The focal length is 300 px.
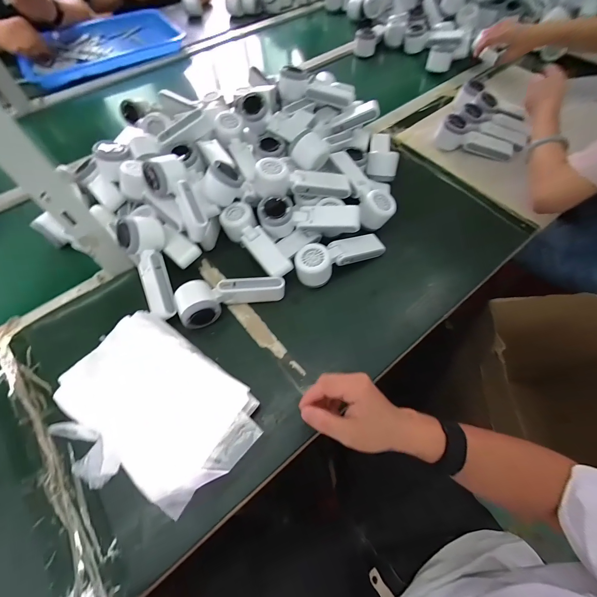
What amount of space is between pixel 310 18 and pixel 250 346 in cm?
136.3

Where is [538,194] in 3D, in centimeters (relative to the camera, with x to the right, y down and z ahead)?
(43.8, -19.1, 55.4)

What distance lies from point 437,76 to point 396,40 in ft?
0.60

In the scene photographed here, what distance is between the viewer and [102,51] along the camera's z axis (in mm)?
955

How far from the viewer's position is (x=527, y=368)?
0.91 m

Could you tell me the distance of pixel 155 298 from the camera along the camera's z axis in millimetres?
466

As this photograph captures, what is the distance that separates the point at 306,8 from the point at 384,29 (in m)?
0.41

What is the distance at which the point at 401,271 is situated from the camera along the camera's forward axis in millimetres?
683

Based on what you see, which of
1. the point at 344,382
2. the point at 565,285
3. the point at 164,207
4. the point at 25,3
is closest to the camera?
the point at 344,382

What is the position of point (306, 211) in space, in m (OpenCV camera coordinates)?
(0.012, -0.144, 0.503)

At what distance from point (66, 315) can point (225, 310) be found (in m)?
0.26

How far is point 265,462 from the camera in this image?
0.40 metres

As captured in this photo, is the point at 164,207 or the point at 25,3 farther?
the point at 25,3

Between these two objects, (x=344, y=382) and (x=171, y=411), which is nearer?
(x=344, y=382)

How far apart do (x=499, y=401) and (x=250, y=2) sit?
4.722 ft

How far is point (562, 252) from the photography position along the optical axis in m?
0.65

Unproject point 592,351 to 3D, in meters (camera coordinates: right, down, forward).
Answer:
(0.686, 0.124, 0.708)

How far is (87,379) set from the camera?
397 mm

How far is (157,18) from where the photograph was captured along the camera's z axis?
105.6cm

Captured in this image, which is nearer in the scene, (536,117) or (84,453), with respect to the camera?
(84,453)

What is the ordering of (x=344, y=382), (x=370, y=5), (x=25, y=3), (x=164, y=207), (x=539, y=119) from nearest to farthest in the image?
(x=344, y=382)
(x=164, y=207)
(x=539, y=119)
(x=25, y=3)
(x=370, y=5)

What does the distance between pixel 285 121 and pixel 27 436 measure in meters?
0.66

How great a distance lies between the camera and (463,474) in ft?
1.20
